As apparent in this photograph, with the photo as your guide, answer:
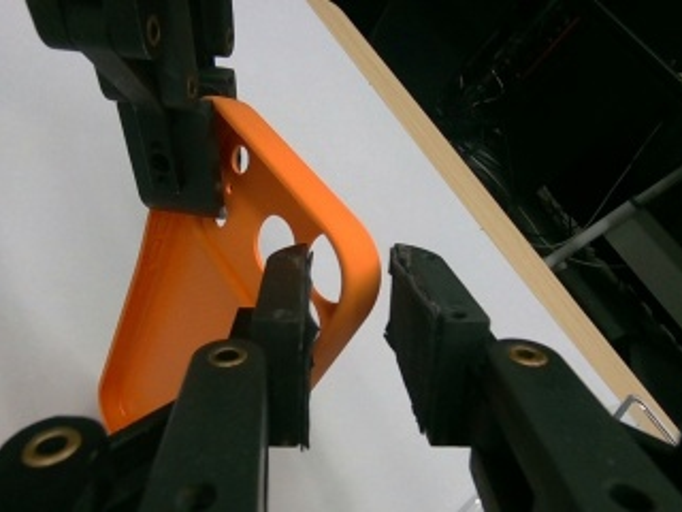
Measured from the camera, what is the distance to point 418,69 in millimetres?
1617

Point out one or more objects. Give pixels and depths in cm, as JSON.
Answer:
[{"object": "case", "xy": [184, 289], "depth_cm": 13.9}]

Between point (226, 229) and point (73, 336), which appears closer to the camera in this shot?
point (226, 229)

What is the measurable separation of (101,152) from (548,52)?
1962mm

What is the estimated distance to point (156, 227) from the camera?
0.442 ft

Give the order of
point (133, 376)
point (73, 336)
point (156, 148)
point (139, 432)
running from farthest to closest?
point (73, 336) → point (133, 376) → point (156, 148) → point (139, 432)

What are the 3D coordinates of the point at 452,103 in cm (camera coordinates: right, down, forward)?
(43.2, -59.4, 182.9)

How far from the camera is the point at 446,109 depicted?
182.2 cm

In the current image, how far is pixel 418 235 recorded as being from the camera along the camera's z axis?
0.39m

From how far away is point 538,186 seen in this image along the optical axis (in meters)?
1.70

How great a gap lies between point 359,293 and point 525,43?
6.811 feet

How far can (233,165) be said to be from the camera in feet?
0.38

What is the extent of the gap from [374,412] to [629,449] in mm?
232

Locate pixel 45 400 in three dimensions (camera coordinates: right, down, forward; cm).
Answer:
(-12.7, 6.2, 19.1)

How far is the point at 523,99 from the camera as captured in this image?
1.90 metres

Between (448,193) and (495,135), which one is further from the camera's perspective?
(495,135)

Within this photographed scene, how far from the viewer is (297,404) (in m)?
0.07

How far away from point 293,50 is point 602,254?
1.76 m
